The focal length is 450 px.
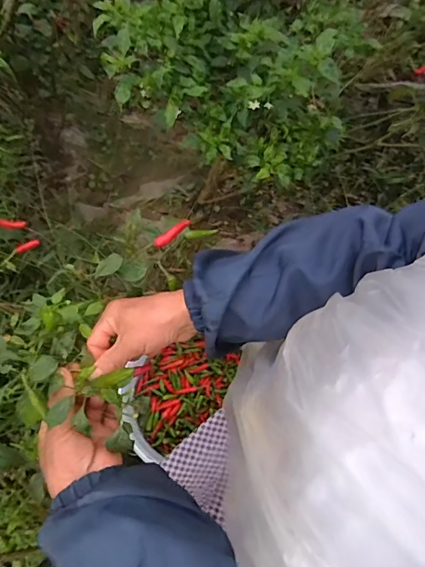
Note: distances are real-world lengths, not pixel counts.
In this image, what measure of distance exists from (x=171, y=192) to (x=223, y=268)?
0.85m

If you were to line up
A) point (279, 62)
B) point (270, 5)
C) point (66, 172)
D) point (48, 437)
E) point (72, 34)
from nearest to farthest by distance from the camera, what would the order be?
1. point (48, 437)
2. point (279, 62)
3. point (270, 5)
4. point (72, 34)
5. point (66, 172)

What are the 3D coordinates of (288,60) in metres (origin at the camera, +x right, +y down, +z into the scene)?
(0.103, -0.300, 0.592)

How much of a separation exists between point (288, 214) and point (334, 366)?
3.393 feet

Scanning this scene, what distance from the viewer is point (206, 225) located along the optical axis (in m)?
1.18

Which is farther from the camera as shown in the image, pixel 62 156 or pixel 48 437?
pixel 62 156

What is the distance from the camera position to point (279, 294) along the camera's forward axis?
0.39m

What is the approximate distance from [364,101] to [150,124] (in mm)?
649

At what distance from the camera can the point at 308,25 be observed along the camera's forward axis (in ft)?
2.17

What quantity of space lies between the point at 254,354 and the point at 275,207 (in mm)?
785

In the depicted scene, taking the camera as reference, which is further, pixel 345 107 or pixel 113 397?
pixel 345 107

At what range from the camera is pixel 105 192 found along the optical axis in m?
1.24

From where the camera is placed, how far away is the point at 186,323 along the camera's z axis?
0.42m

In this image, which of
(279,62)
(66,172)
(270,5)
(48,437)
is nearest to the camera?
(48,437)

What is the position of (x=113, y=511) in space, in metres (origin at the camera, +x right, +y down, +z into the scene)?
(-0.074, 0.173, 0.349)

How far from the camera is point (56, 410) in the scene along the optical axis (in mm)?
382

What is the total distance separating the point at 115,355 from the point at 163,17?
1.590 ft

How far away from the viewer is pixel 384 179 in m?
1.21

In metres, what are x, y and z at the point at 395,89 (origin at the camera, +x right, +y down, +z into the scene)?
(0.554, -0.584, 1.310)

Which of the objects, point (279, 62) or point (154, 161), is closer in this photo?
point (279, 62)

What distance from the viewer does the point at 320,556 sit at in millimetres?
172

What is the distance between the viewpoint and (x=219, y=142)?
663 millimetres

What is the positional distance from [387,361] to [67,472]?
0.31 metres
